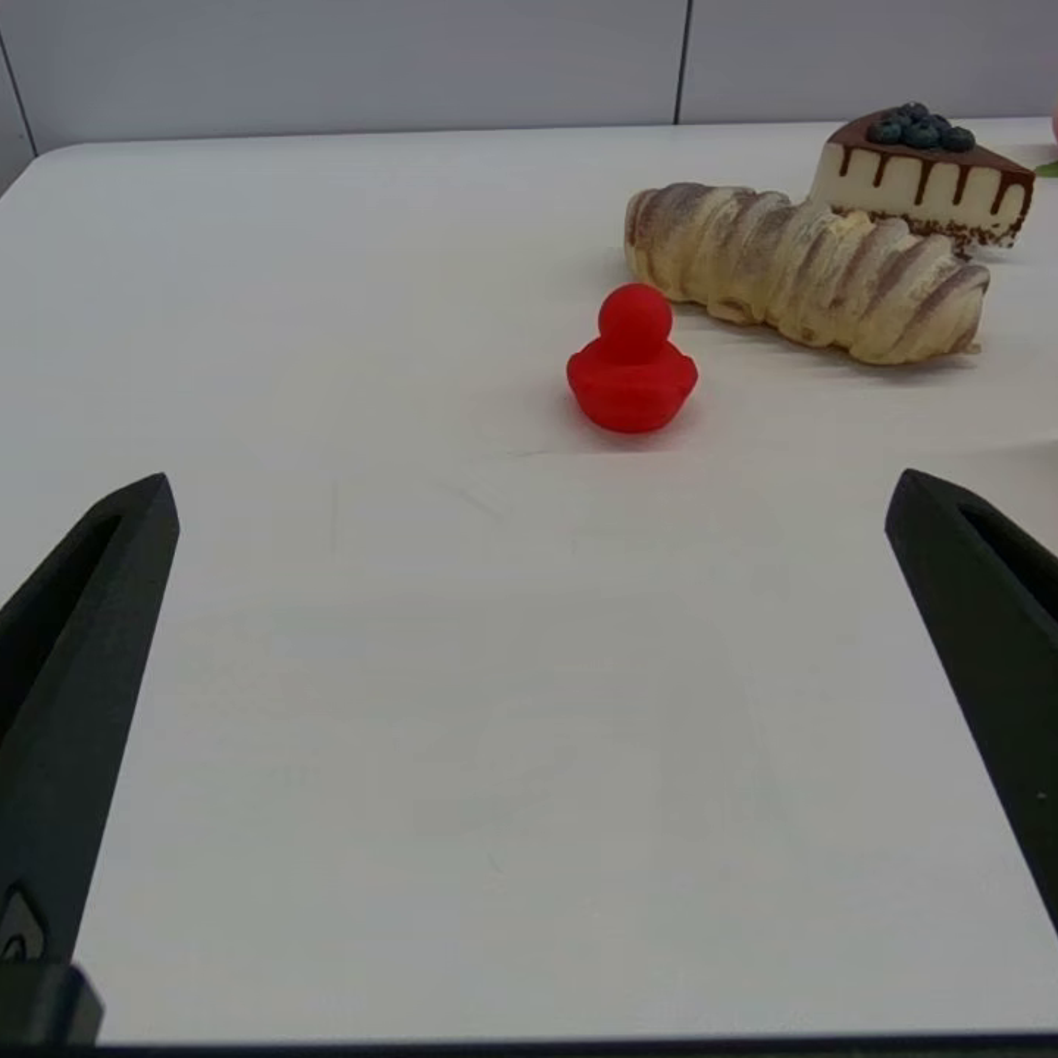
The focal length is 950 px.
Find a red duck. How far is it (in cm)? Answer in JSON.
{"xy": [631, 369], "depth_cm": 33.1}
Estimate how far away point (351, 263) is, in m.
0.45
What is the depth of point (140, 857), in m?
0.22
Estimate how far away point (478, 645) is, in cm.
26.3
